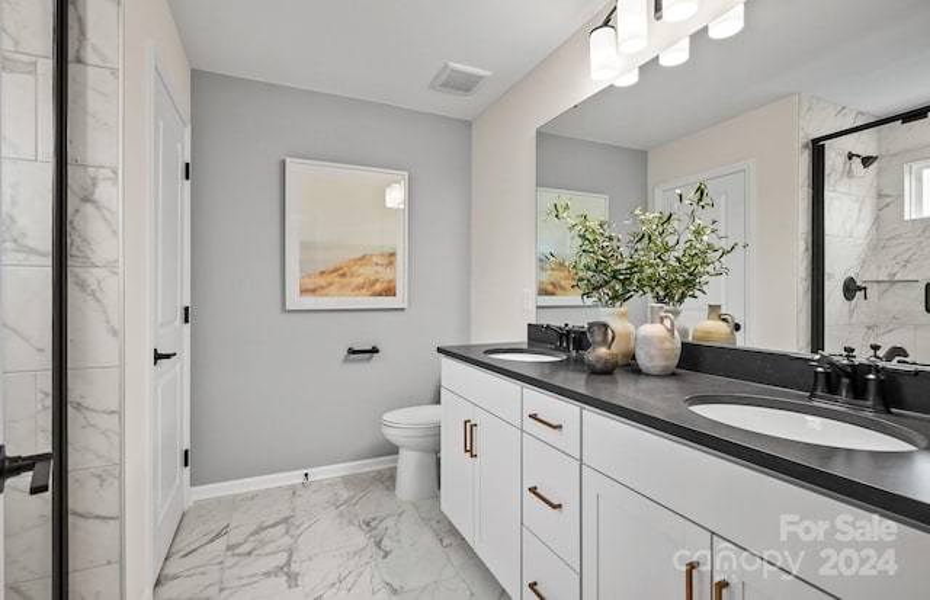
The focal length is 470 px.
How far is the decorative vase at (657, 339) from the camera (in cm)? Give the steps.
Edge pixels: (660, 304), (656, 375)
Real size ≈ 24.0 cm
Size in the image = √((660 − 656)² + (375 − 304)²) = 71 px
Depth = focal length × real size ÷ size in the image = 470 × 24.0 ÷ 71 = 158.9 cm
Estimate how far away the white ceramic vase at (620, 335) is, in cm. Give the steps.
Edge pixels: (602, 307), (626, 364)
Real size ≈ 23.4 cm
Size in the image = √((626 − 602)² + (364 − 307)²) = 62 px
Depth = focal length × real size ÷ size in the image = 470 × 23.4 ÷ 62 = 177.4 cm
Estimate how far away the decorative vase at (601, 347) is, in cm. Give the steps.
Edge pixels: (601, 320), (601, 374)
Real size ≈ 19.0 cm
Size in the image = 374 − 320 = 54 px
Depth = focal length × real size ÷ size in the image = 470 × 19.0 ÷ 54 = 165.4 cm
